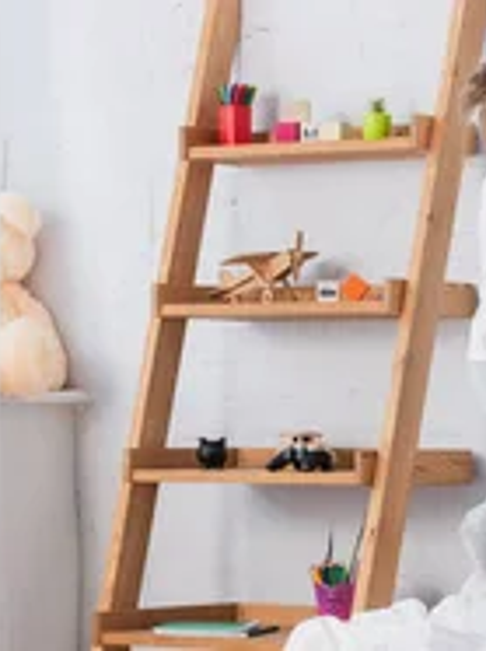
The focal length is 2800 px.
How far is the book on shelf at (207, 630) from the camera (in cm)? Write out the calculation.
Edges: (152, 628), (277, 630)
Physical span ≈ 20.6 cm
Apparent span = √((277 - 152)² + (630 - 628)²) = 125 px
Depth = focal length × physical span / apparent span = 2800 × 20.6 / 125 = 461.4 cm
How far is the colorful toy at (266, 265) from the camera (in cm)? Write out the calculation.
Edges: (213, 295), (318, 253)
Physical span ≈ 18.8 cm
Apparent span = √((318 - 213)² + (295 - 253)²) = 113 px
Depth = focal length × physical span / apparent span = 2800 × 18.8 / 113 = 465.8 cm
